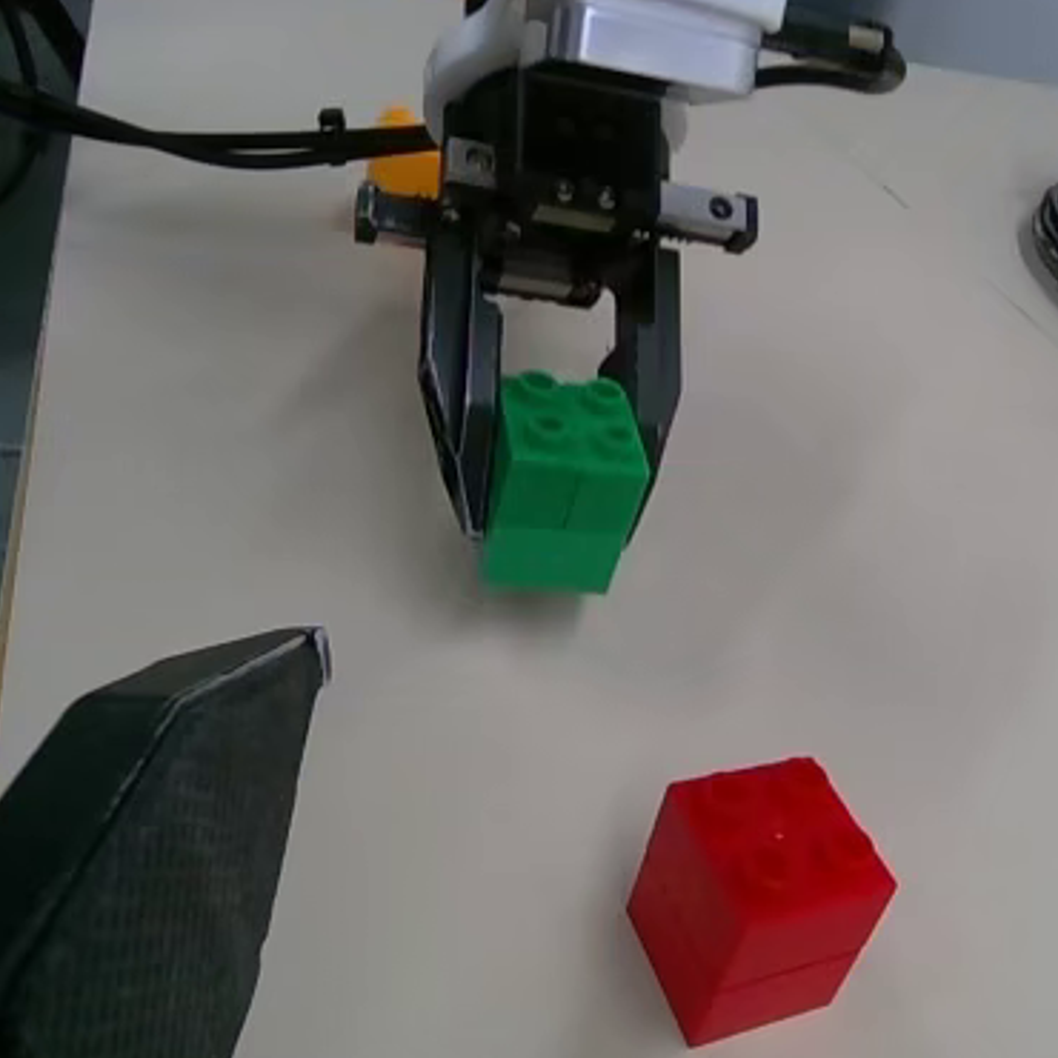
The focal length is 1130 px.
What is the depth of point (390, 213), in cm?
27.5
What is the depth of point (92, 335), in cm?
31.8
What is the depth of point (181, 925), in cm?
7.0
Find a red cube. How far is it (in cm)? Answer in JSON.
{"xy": [759, 899], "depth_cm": 17.1}
